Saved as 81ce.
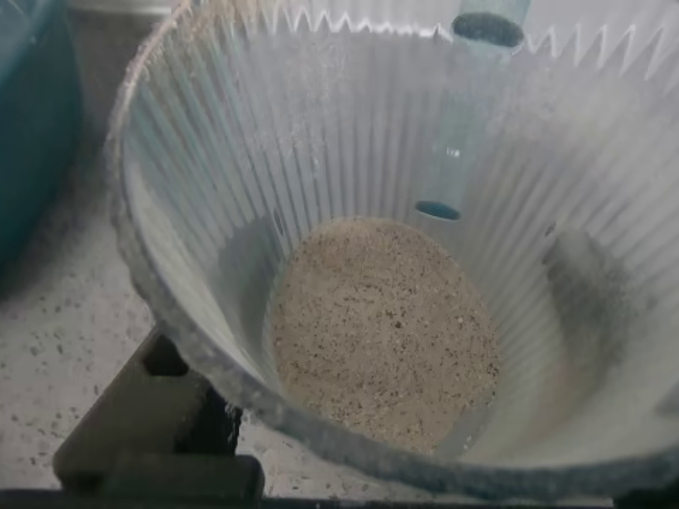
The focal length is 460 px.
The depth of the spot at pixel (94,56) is 11 inches.
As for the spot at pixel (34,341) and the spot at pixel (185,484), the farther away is the spot at pixel (34,341).
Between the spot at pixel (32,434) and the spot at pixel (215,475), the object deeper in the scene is the spot at pixel (32,434).
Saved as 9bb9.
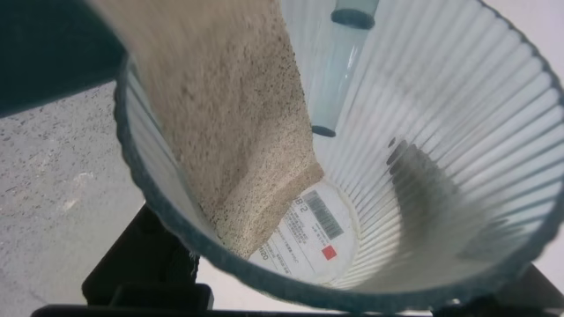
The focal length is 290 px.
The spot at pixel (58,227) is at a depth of 13 inches.
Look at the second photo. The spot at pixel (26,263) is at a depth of 12 inches.
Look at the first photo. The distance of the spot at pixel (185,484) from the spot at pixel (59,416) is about 6 inches.
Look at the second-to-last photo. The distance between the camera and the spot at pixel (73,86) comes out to 8 inches.
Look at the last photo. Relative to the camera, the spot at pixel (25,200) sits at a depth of 9 inches.
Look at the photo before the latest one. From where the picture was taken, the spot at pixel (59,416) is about 7 inches away.
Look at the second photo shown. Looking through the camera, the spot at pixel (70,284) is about 20 inches away.
